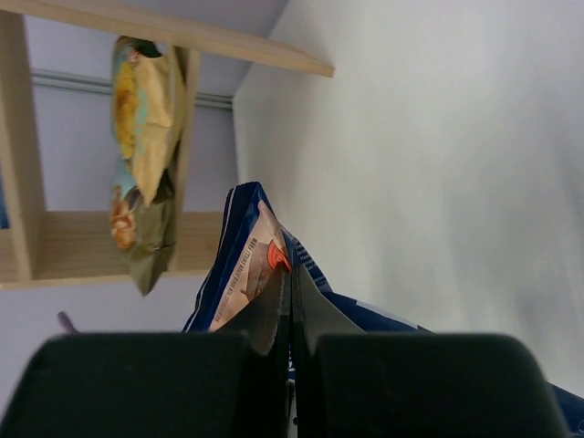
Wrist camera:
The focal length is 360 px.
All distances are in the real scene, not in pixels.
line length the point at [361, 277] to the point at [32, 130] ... 55.3 centimetres
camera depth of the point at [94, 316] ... 76.1 centimetres
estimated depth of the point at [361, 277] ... 48.7 centimetres
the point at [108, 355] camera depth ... 3.2 centimetres
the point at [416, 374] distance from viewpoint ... 3.1 centimetres
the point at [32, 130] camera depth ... 55.4 centimetres
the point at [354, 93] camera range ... 49.4 centimetres
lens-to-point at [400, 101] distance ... 41.6 centimetres
